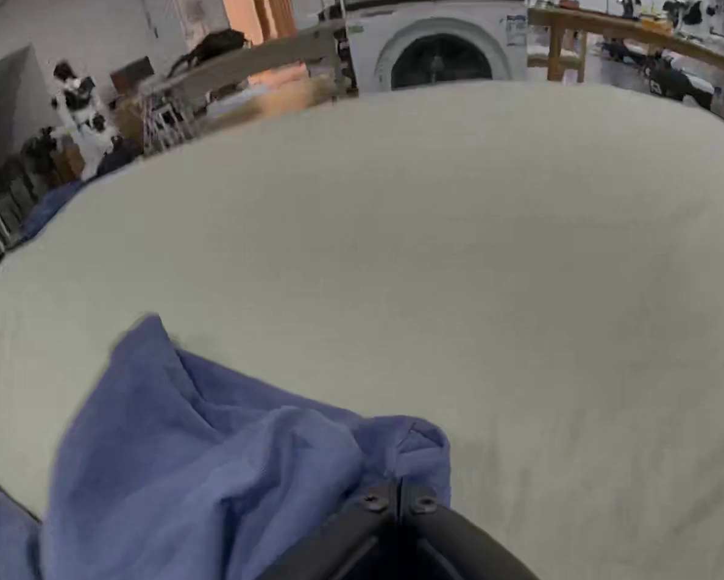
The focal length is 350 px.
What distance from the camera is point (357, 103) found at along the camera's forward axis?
62.0 cm

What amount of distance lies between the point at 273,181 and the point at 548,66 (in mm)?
1203

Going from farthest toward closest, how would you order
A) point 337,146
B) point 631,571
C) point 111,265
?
1. point 337,146
2. point 111,265
3. point 631,571

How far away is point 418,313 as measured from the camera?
0.21 meters

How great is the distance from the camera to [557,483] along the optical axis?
11.9 centimetres

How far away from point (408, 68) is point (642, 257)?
3.686ft

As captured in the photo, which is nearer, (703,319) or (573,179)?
(703,319)

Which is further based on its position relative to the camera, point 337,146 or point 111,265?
point 337,146

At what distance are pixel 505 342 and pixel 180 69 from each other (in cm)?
176.8

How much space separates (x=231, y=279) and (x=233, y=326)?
0.187 ft

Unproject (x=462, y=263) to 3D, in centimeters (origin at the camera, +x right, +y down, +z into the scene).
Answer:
(6.8, -1.9, 22.9)

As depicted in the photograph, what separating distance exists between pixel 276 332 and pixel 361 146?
0.30 meters

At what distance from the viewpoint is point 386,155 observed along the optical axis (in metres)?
0.39

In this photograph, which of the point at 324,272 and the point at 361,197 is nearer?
the point at 324,272

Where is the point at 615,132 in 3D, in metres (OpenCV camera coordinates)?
(0.344, -0.235, 0.368)

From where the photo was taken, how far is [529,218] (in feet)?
0.83

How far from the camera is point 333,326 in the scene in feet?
0.70

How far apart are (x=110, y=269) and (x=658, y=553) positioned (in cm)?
54.2

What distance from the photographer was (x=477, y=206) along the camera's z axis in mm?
275

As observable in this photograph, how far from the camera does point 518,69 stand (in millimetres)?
953

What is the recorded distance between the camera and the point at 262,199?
0.37 metres

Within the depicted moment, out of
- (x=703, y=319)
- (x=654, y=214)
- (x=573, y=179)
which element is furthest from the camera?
(x=573, y=179)

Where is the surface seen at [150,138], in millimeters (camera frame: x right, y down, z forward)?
(-2727, -1993, 3705)
